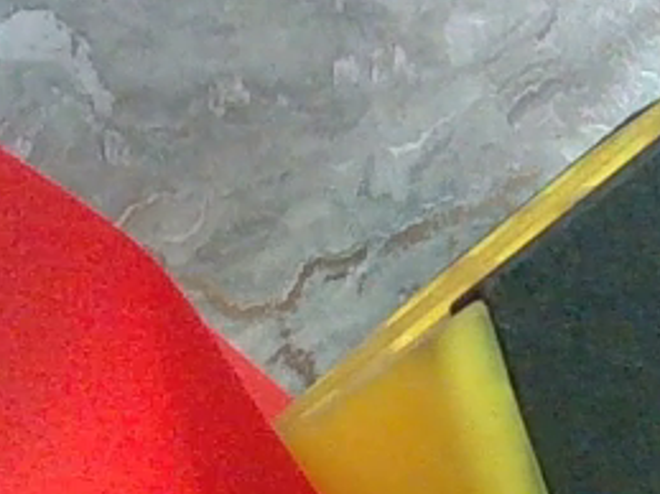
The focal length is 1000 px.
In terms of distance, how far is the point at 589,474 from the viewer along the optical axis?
0.08m

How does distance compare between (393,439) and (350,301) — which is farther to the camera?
(350,301)

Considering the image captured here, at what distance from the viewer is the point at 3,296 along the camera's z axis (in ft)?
0.39

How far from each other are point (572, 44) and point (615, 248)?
125 millimetres

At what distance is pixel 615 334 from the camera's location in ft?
0.26

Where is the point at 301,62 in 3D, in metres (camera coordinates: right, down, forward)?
(-0.004, -0.028, 0.157)

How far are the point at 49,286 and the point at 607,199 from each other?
0.07 m

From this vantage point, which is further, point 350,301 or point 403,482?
point 350,301

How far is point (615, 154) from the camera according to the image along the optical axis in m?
0.11

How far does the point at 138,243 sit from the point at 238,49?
0.113ft

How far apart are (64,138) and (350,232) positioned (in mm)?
47

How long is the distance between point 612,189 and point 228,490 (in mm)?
61

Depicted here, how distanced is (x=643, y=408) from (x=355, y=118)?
92 mm

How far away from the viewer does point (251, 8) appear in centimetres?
15.4

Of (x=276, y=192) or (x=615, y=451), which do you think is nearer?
(x=615, y=451)

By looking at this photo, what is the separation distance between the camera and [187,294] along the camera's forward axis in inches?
5.48

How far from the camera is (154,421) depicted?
4.66 inches

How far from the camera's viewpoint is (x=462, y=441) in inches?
3.16

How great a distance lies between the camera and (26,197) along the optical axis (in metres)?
0.13

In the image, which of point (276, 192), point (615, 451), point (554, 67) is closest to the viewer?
point (615, 451)

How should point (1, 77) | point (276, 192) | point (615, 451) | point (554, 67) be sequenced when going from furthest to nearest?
point (554, 67) > point (276, 192) > point (1, 77) > point (615, 451)

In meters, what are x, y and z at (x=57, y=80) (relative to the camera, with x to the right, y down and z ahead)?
(-0.036, -0.022, 0.134)

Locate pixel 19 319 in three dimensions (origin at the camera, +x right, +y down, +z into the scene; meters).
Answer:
(-0.037, 0.009, 0.119)
